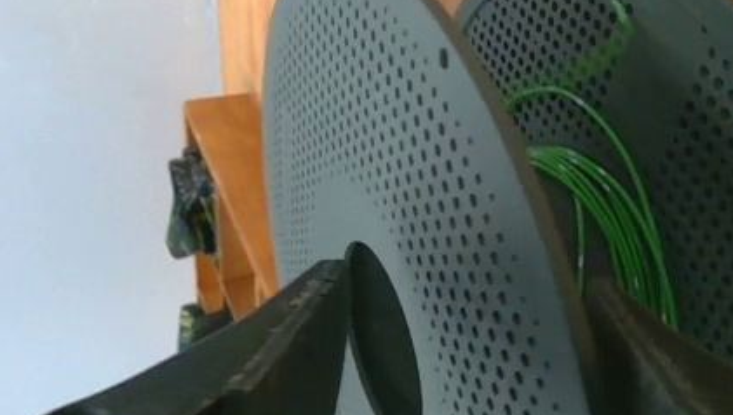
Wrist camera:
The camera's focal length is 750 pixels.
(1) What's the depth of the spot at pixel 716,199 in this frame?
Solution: 6.0 inches
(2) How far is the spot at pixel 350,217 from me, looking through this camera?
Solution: 7.6 inches
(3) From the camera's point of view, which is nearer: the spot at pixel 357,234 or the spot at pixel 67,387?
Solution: the spot at pixel 357,234
